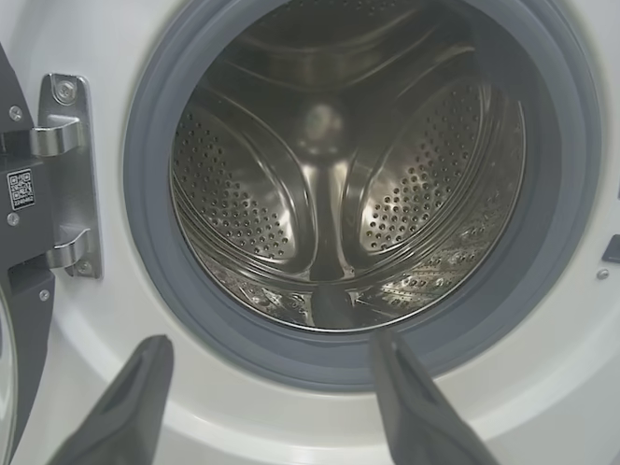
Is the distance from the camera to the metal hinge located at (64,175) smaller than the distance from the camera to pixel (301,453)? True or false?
true

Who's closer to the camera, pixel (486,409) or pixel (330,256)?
pixel (486,409)

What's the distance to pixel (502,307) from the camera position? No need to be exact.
36 cm

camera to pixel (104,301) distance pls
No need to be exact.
33 cm

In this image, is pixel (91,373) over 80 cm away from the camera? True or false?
false

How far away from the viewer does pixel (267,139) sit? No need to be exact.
60 cm

